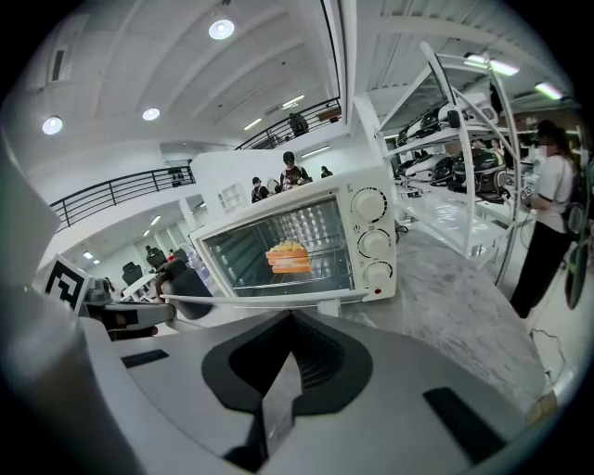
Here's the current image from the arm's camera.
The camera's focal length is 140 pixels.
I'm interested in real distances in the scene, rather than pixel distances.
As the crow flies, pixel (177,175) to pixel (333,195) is 6.13 metres.
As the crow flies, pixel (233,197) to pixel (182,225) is 2.77 metres.
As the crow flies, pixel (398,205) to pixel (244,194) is 3.87 metres.
